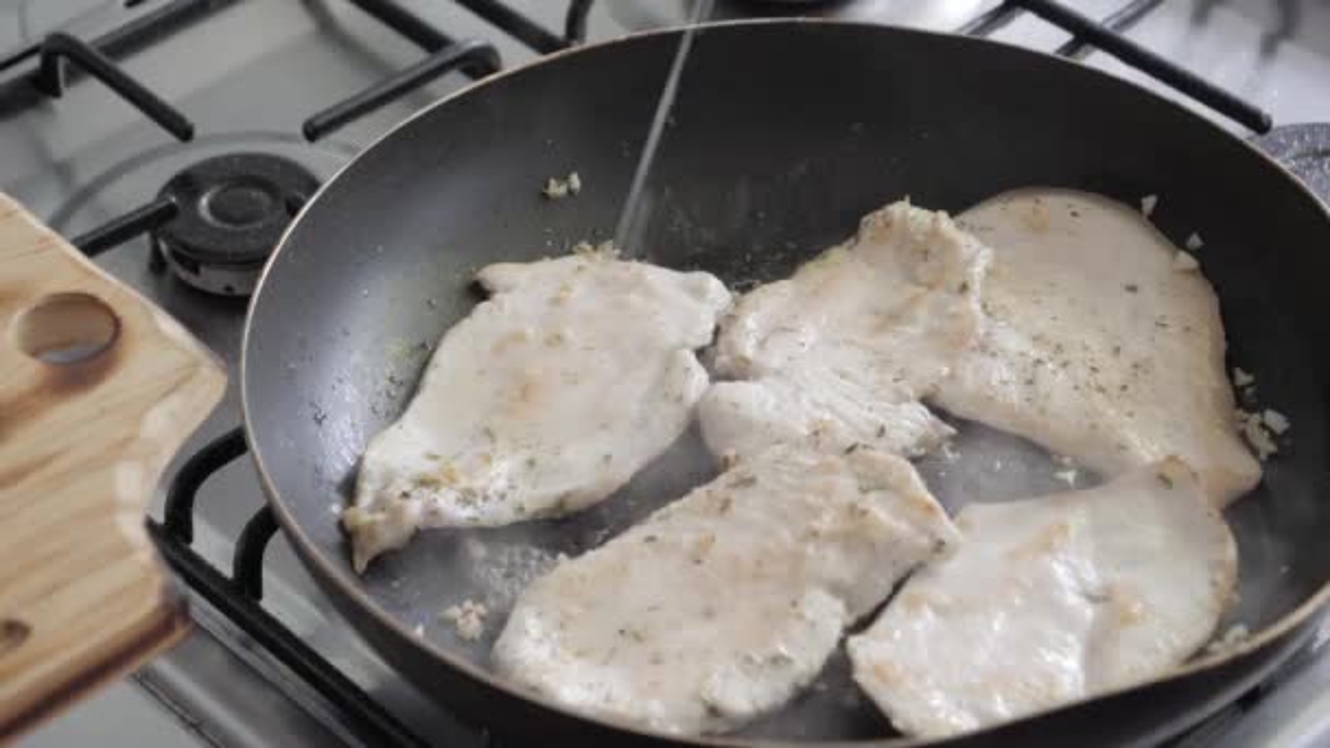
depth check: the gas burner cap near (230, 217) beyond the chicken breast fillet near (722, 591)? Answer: yes
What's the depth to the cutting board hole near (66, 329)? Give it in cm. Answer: 61 cm
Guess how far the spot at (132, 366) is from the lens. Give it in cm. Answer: 59 cm
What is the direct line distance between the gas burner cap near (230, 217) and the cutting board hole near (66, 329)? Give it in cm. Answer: 13 cm
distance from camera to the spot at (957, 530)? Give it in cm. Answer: 64 cm
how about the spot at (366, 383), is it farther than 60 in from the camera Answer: no
